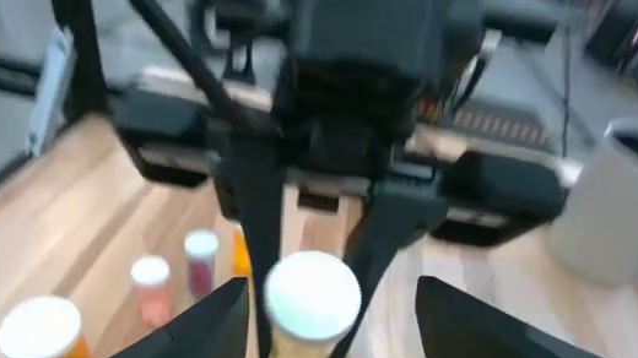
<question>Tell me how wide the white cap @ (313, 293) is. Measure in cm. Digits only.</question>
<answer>2.6</answer>
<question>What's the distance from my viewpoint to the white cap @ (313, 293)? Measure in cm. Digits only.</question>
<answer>11.1</answer>
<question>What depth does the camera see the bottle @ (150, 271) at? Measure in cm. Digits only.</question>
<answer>28.8</answer>
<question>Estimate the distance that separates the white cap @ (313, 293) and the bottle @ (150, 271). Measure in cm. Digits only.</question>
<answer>20.6</answer>
